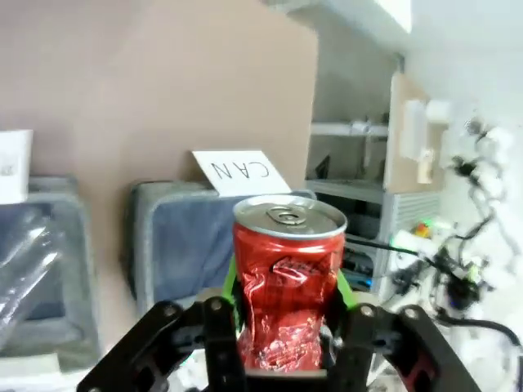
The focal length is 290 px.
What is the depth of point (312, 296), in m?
0.120
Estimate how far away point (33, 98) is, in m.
0.232
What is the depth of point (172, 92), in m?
0.357
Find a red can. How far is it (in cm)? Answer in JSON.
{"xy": [289, 237], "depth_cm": 11.5}
